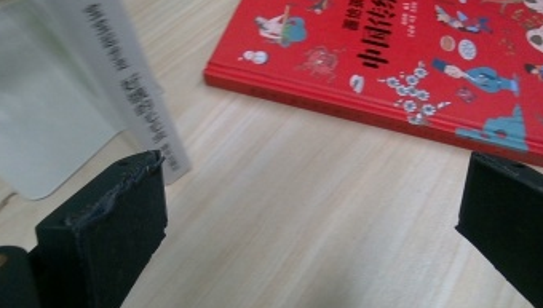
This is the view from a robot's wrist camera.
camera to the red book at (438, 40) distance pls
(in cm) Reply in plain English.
Along the camera's viewing axis, the red book at (438, 40) is 20.8 cm out.
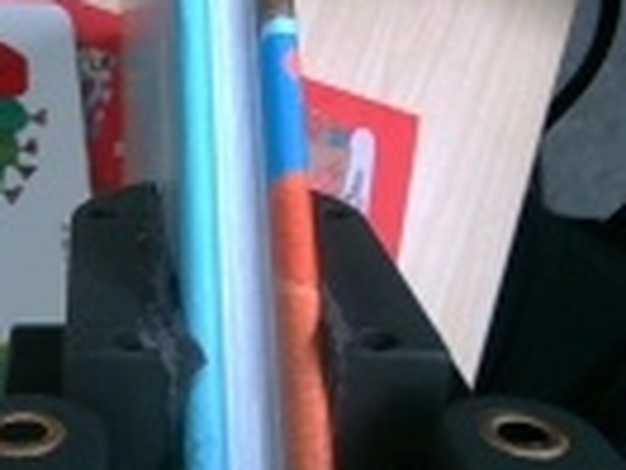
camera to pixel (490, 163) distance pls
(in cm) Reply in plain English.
Along the camera's viewing axis, pixel (490, 163) is 43.3 cm out.
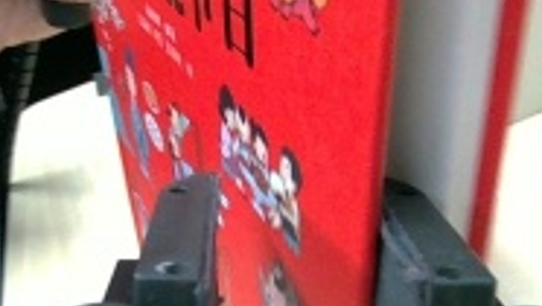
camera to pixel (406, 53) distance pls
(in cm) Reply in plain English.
Along the camera's viewing axis, pixel (406, 53) is 8.3 cm out.
